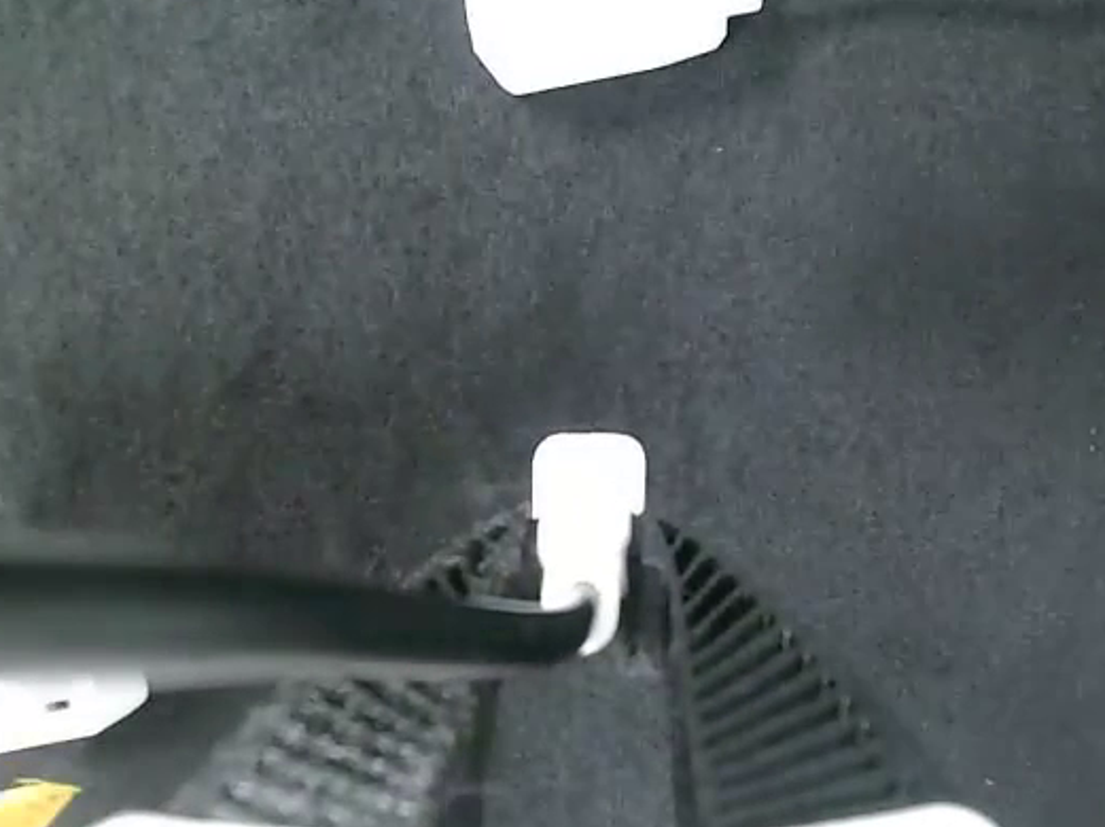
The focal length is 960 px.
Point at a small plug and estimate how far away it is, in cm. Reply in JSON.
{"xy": [588, 493], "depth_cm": 12.4}
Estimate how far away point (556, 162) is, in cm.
20.9
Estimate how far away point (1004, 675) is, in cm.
21.1
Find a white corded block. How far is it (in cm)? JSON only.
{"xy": [597, 13], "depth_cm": 18.4}
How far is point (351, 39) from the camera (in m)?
0.212
